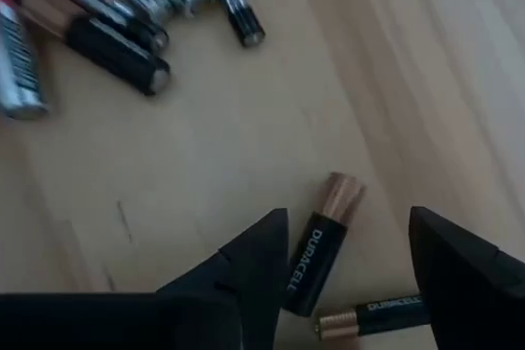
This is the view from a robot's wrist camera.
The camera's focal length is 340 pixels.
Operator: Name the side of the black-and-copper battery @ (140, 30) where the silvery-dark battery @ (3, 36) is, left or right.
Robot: Left
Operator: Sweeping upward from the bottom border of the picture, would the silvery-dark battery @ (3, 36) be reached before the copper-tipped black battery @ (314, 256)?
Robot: No
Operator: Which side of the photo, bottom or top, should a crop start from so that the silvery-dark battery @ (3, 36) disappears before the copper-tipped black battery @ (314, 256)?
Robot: Top
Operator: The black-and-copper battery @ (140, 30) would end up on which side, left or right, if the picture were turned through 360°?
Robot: Left
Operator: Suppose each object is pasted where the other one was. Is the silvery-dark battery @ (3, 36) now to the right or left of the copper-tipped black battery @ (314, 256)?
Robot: Right
